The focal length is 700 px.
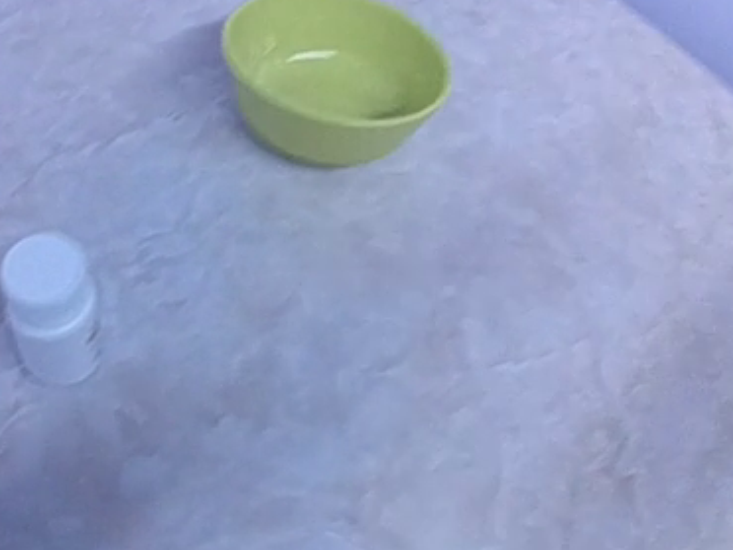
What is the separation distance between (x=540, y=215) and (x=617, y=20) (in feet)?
0.913

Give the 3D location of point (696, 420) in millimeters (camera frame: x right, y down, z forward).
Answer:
(165, 69, 315)

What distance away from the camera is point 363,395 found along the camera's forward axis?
10.97 inches

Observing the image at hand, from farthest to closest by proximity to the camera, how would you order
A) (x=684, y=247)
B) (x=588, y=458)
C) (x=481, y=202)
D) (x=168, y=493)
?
(x=684, y=247), (x=481, y=202), (x=588, y=458), (x=168, y=493)

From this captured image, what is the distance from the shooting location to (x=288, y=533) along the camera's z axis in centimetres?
23.8

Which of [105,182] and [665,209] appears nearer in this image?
[105,182]

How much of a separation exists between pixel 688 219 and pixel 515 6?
8.37 inches

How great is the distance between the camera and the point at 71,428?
0.240 meters

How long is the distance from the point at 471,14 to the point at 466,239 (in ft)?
0.715

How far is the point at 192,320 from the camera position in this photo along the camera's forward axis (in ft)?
0.918

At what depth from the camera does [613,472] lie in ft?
0.940

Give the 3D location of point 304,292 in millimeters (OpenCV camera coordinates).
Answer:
(-27, 8, 301)

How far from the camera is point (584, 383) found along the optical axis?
311mm

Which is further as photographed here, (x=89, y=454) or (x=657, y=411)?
(x=657, y=411)

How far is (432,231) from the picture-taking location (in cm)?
34.0

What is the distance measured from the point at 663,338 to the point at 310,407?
19.2cm

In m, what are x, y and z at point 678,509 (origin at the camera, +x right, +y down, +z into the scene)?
(0.144, 0.103, 0.283)

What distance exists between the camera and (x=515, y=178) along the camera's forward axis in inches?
14.97

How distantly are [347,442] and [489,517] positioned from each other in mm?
64

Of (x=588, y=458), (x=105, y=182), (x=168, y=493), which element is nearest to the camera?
(x=168, y=493)

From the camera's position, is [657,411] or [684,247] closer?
[657,411]

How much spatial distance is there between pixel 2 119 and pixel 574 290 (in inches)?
11.98

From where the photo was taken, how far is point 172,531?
22.8cm
